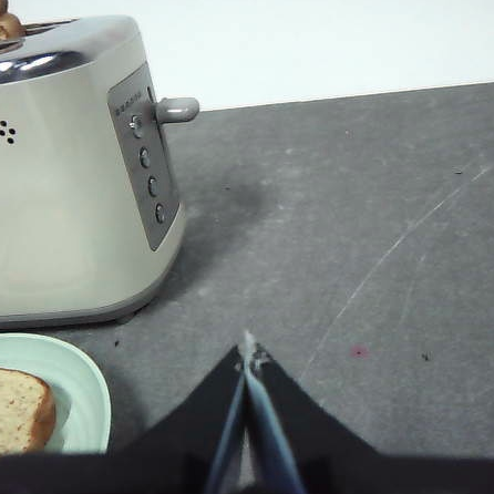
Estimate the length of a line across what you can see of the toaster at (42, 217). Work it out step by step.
Actual size ≈ 21.2 cm
Endpoints: (42, 23), (42, 325)
Size in pixels = 325 − 23 = 302 px
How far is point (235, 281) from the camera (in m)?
0.379
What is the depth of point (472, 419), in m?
0.251
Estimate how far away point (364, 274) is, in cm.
36.4
